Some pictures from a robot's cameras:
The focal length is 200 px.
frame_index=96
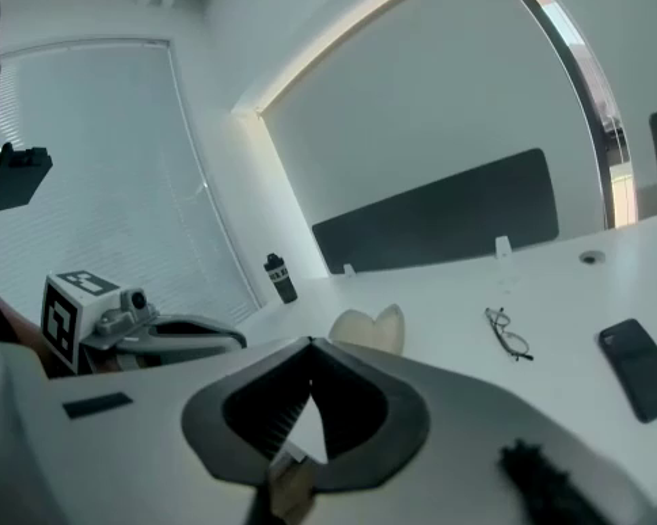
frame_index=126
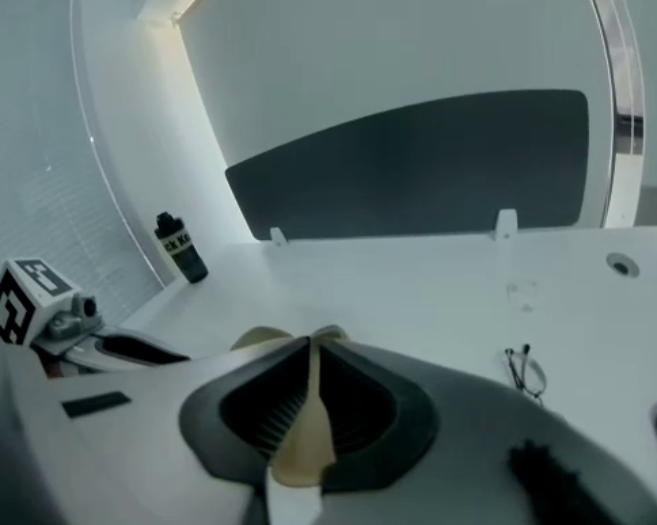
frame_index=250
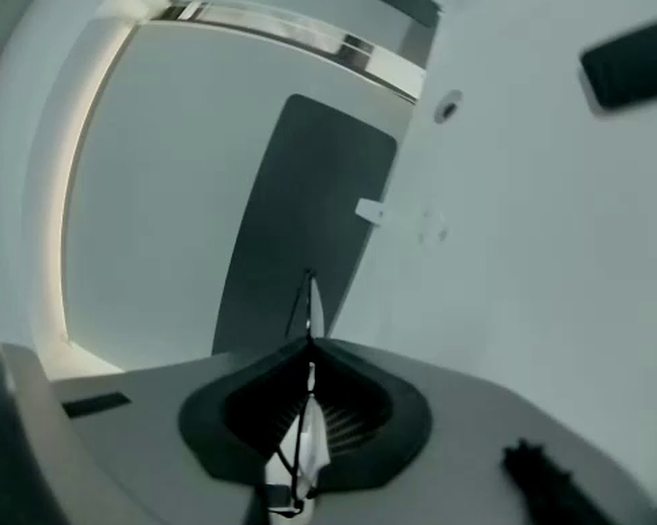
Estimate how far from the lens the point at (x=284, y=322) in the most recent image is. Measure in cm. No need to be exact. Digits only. 42
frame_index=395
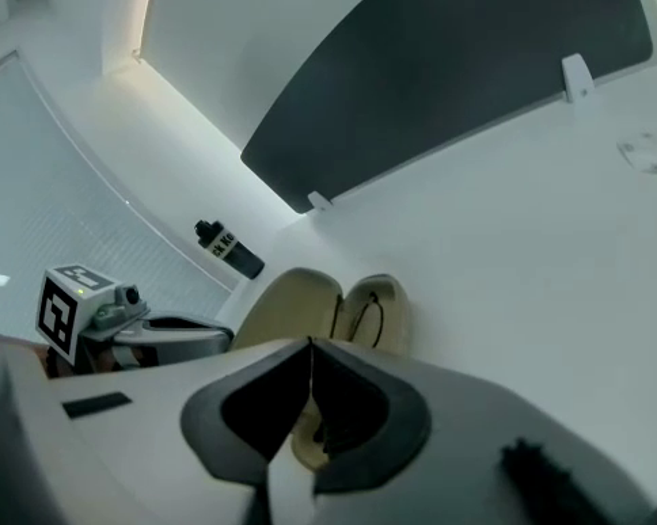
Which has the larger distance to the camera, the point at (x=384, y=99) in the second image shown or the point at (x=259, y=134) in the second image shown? point at (x=259, y=134) in the second image shown
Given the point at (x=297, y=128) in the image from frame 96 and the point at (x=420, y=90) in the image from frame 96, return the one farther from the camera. point at (x=297, y=128) in the image from frame 96
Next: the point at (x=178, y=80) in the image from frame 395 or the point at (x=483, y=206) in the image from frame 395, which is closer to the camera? point at (x=483, y=206) in the image from frame 395
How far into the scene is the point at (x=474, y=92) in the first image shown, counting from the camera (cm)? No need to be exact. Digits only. 45
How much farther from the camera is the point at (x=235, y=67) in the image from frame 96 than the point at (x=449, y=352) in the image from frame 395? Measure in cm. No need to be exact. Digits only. 57
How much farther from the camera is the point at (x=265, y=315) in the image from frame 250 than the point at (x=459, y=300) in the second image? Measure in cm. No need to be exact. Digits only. 14
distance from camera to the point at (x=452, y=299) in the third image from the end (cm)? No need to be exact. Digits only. 27
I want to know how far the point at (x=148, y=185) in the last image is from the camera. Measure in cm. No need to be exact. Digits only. 50
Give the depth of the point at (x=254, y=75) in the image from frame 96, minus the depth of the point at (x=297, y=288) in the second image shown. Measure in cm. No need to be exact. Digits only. 29
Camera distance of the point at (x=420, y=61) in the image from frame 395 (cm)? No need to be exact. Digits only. 19
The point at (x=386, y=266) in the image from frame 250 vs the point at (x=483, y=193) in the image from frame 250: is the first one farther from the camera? Yep
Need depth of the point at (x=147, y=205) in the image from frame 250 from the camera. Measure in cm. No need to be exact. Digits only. 45
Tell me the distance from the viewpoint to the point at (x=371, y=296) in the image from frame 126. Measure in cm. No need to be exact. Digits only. 33
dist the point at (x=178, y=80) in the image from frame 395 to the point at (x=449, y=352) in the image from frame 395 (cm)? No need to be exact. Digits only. 101
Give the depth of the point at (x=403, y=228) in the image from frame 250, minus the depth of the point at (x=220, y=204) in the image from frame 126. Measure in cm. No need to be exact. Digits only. -41
